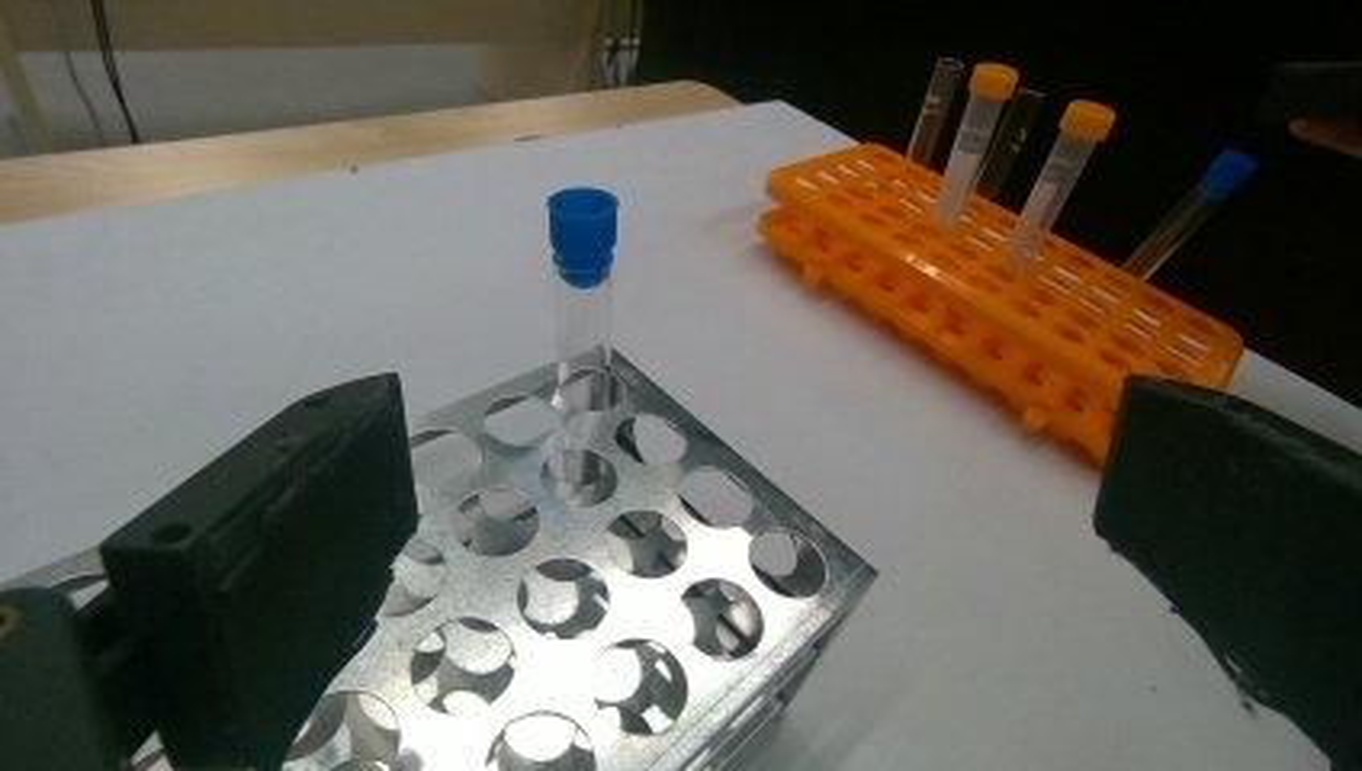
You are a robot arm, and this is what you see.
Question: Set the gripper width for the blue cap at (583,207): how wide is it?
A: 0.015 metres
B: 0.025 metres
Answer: A

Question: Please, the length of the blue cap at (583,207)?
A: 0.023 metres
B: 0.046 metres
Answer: A

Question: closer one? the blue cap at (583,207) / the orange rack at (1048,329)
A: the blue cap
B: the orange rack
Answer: A

